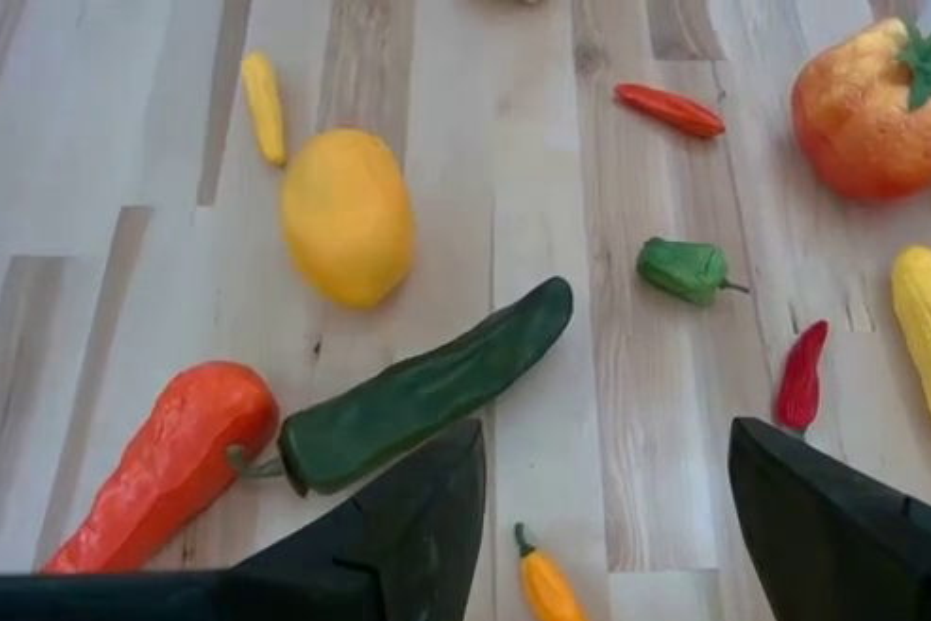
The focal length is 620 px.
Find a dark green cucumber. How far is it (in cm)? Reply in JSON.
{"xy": [420, 386], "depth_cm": 23.2}
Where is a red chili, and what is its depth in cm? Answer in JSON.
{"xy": [803, 378], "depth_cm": 26.0}
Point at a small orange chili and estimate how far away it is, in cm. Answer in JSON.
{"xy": [563, 608], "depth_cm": 22.3}
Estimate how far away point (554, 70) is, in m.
0.33
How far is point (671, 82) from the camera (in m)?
0.33
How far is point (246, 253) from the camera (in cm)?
28.3
